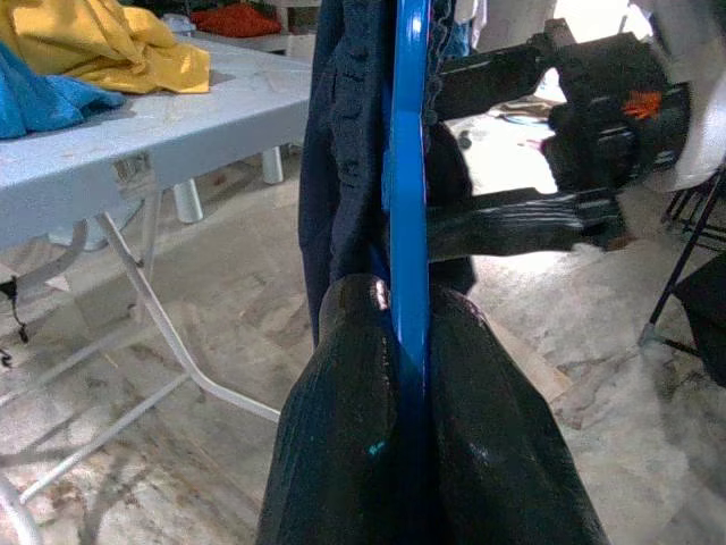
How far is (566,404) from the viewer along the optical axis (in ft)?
3.55

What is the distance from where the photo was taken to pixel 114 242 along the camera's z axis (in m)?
0.81

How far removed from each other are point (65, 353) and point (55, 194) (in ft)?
3.14

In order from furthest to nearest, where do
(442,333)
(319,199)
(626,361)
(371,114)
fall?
(626,361) > (319,199) > (371,114) > (442,333)

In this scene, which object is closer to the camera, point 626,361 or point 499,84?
point 499,84

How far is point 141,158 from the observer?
1.169ft

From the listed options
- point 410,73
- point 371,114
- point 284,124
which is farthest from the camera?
point 284,124

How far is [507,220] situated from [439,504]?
0.315 ft

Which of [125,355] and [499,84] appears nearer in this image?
[499,84]

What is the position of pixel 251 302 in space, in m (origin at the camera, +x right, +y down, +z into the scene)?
(-0.328, 0.090, 1.277)

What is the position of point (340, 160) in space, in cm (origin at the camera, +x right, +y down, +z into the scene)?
(-0.8, -3.1, 13.1)

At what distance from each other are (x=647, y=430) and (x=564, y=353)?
0.25 metres

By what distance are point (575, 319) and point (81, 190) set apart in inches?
50.94

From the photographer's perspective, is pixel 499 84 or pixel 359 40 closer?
pixel 359 40

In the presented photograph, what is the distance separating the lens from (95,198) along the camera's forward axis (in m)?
0.33

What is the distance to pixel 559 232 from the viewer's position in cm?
14.1

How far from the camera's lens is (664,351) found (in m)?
1.25

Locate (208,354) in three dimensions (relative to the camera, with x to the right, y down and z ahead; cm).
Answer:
(-39.1, 20.5, 111.4)

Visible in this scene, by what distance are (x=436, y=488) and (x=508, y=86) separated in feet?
0.51

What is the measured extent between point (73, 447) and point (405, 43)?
107.6 cm

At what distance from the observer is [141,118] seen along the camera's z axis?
414 mm

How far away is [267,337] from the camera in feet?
3.85

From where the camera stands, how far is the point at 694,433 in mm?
1042
